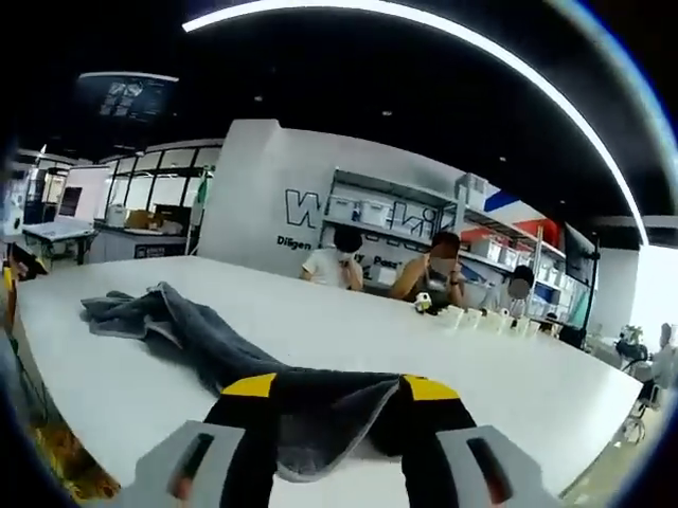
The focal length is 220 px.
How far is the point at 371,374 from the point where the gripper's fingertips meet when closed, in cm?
13.7

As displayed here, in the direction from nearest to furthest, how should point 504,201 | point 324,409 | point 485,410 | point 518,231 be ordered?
point 324,409 → point 485,410 → point 518,231 → point 504,201

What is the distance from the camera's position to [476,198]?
2502mm

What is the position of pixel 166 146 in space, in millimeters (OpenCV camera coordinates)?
(-3533, -2548, 2988)

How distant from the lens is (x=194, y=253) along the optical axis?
266.8 centimetres

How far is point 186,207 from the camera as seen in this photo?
2709 millimetres

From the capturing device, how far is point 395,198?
2913 millimetres

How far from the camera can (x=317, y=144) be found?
2812 millimetres

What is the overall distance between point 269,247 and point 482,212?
2.925m

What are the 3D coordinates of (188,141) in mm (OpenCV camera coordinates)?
(-2904, -2488, 2996)

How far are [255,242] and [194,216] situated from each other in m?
0.915

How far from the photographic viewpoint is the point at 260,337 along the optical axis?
17.85 inches

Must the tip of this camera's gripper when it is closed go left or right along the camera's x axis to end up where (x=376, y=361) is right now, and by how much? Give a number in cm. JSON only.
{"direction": "right", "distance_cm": 7.1}

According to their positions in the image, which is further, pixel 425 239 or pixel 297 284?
pixel 425 239

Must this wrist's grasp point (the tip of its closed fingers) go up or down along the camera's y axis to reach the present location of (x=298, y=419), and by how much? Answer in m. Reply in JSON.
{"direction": "down", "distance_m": 0.117}

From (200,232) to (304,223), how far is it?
152.7 cm

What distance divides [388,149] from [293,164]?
1387 millimetres

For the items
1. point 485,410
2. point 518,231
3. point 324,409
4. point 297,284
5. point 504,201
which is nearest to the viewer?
point 324,409

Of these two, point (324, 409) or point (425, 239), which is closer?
point (324, 409)

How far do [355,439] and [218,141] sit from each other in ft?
14.325

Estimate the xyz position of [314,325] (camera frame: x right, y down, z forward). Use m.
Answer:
(-0.072, 0.154, 0.614)

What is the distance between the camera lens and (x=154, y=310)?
0.288 metres

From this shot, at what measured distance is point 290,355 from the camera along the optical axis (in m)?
0.414

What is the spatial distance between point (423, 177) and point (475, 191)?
32.26 inches

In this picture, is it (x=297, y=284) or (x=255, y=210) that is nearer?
(x=297, y=284)

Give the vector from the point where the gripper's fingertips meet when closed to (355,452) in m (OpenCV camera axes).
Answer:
(0.007, 0.158, 0.070)

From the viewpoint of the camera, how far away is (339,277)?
1.856 metres
